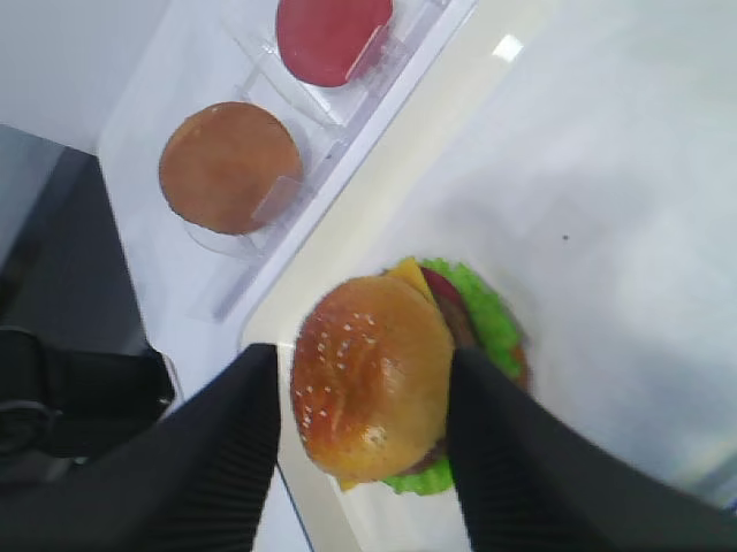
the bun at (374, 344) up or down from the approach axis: down
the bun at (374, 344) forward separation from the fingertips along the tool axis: 10.0 centimetres
